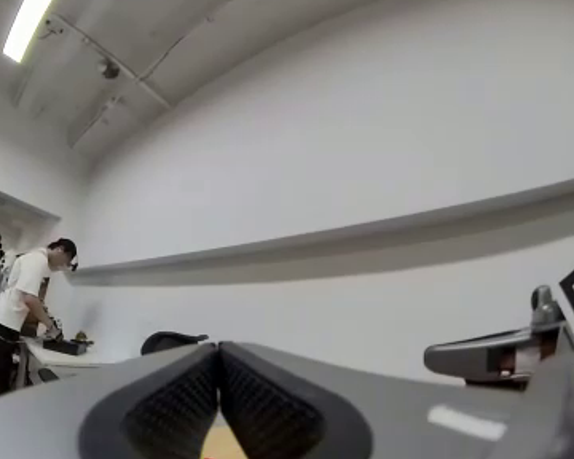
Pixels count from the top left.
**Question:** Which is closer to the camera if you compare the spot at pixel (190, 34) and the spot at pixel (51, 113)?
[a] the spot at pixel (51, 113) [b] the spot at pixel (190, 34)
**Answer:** [b] the spot at pixel (190, 34)

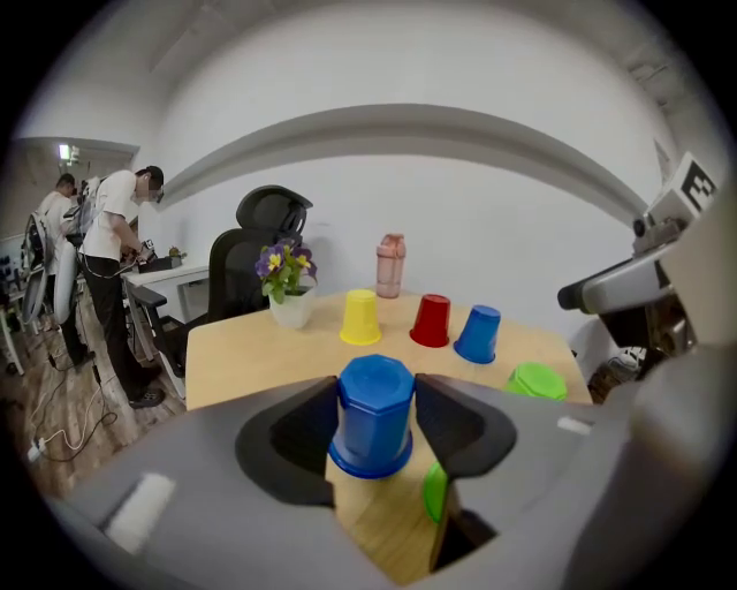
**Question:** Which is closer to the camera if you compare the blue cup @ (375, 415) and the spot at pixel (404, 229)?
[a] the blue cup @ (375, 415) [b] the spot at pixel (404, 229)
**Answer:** [a] the blue cup @ (375, 415)

